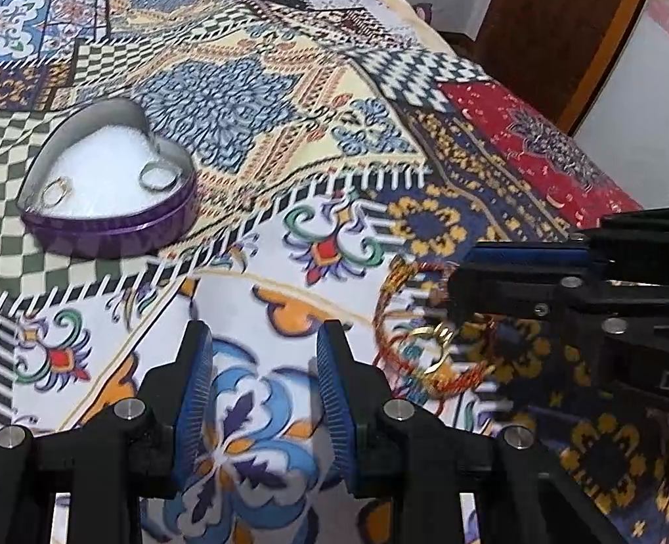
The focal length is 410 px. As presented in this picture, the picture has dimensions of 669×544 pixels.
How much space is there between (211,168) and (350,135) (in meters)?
0.088

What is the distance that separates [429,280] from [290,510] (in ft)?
0.372

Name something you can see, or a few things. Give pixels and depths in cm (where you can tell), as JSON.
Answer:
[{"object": "bracelet", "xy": [423, 353]}, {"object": "purple heart-shaped box", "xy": [111, 188], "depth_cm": 18.9}]

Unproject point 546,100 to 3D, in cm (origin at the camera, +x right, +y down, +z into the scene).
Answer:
(105.6, -77.4, 162.2)

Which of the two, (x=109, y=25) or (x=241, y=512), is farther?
(x=109, y=25)

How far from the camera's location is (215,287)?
176mm

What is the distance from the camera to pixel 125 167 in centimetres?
19.8

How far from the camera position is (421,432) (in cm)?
7.7

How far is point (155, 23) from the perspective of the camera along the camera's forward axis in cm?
40.4

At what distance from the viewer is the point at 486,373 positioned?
0.500 ft

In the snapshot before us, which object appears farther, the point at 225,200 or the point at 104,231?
the point at 225,200

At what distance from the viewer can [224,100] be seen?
0.856ft

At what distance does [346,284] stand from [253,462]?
8.2 centimetres

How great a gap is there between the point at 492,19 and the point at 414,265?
86.92 inches

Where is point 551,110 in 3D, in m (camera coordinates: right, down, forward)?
(1.071, -0.724, 1.620)

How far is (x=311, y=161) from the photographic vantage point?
0.212 metres

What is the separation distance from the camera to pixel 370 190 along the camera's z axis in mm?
204

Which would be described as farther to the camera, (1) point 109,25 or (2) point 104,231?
(1) point 109,25
